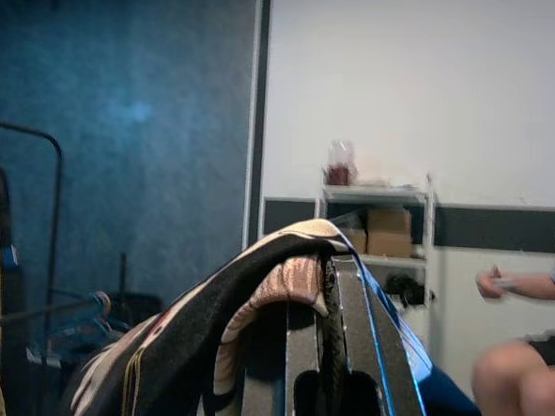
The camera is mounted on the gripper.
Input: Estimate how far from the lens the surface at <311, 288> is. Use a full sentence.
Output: The depth of the surface at <311, 288> is 7.6 cm.
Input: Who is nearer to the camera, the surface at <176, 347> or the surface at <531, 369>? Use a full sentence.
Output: From the camera's viewpoint, the closer of the surface at <176, 347> and the surface at <531, 369> is the surface at <176, 347>.
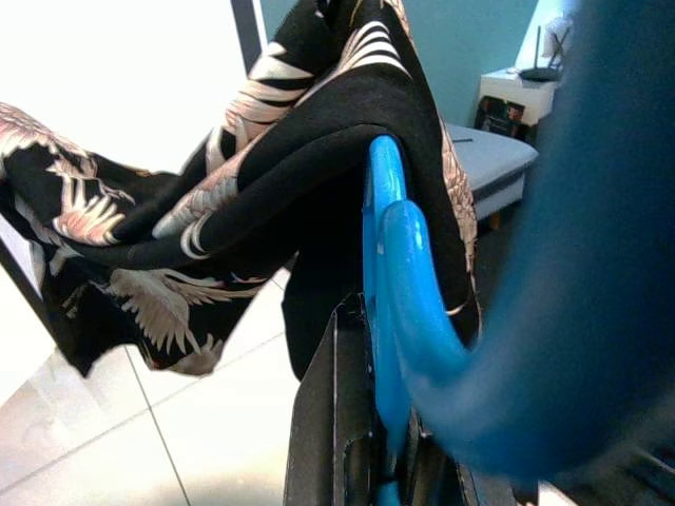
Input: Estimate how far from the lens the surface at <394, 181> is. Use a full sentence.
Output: The depth of the surface at <394, 181> is 7.7 cm.
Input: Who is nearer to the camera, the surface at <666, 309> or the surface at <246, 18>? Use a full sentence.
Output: From the camera's viewpoint, the closer of the surface at <666, 309> and the surface at <246, 18> is the surface at <666, 309>.
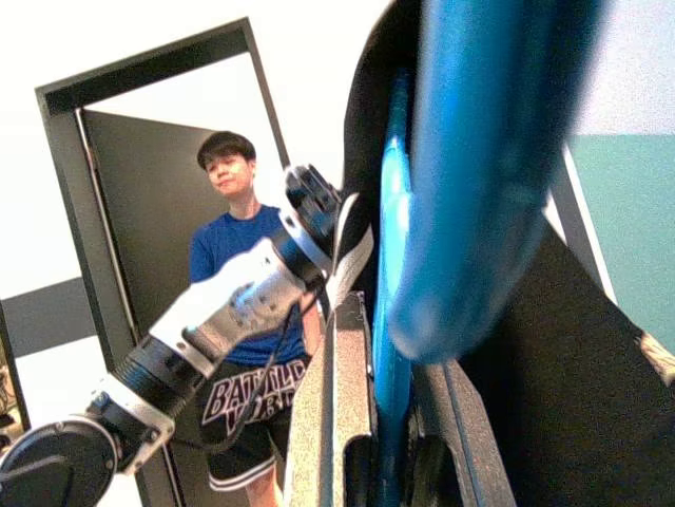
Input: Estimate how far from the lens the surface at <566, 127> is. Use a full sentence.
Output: The depth of the surface at <566, 127> is 4.5 cm.
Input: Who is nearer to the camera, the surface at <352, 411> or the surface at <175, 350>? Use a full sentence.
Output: From the camera's viewpoint, the closer of the surface at <352, 411> and the surface at <175, 350> is the surface at <352, 411>.
